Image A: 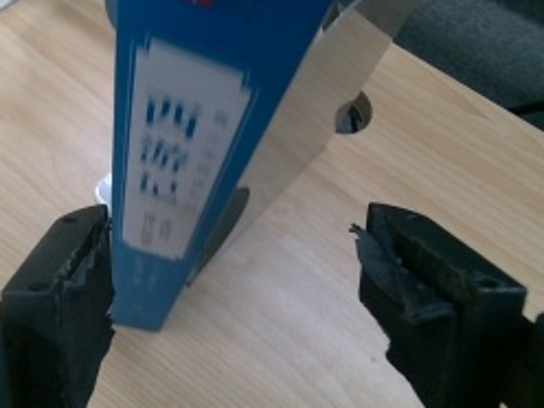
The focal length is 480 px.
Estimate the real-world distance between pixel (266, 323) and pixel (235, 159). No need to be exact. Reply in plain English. Pixel (266, 323) and pixel (235, 159) sit about 7 inches from each other.
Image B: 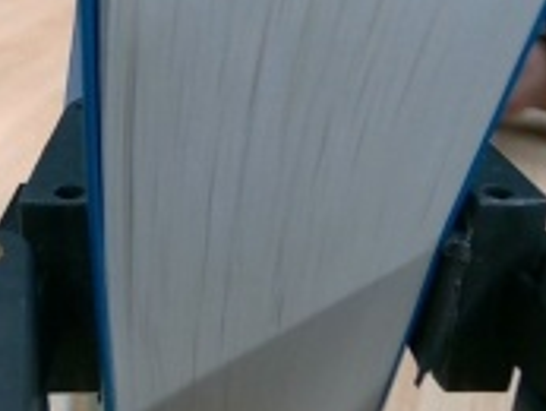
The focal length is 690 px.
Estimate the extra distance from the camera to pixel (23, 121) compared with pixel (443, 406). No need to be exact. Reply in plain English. Relative to the camera, pixel (23, 121) is deeper than pixel (443, 406) by 3 inches.
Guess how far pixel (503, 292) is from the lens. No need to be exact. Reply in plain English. The range from the camera to pixel (503, 292) is 3 inches.
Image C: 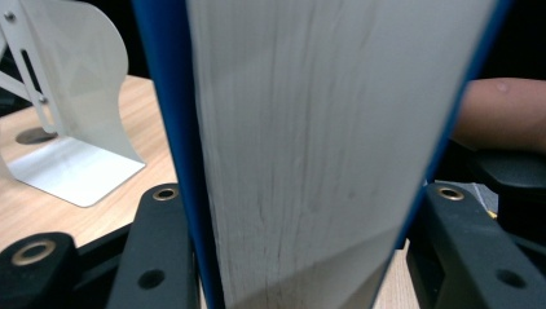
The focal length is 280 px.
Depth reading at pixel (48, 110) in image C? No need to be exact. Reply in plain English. The camera sees pixel (48, 110) in image C at a depth of 14 inches.
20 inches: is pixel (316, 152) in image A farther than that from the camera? no
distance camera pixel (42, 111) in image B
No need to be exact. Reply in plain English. The distance between the lens and pixel (42, 111) in image B is 14 inches.
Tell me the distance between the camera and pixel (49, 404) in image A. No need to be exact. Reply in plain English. The scene depth at pixel (49, 404) in image A is 3 inches.
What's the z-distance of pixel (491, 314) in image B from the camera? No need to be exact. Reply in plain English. The photo places pixel (491, 314) in image B at a depth of 3 inches.
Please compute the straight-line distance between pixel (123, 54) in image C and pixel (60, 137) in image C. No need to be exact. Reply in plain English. The 3D distance between pixel (123, 54) in image C and pixel (60, 137) in image C comes to 7 inches.
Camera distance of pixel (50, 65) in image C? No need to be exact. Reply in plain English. The distance from the camera to pixel (50, 65) in image C is 13 inches.
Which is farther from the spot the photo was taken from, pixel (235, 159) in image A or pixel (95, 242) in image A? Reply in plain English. Ranking pixel (235, 159) in image A and pixel (95, 242) in image A by depth, the farther comes out as pixel (235, 159) in image A.
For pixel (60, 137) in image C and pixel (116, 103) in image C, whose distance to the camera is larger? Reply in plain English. Of pixel (60, 137) in image C and pixel (116, 103) in image C, the one farther from the camera is pixel (60, 137) in image C.
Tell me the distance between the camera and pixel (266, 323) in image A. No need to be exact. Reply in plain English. The photo places pixel (266, 323) in image A at a depth of 11 inches.
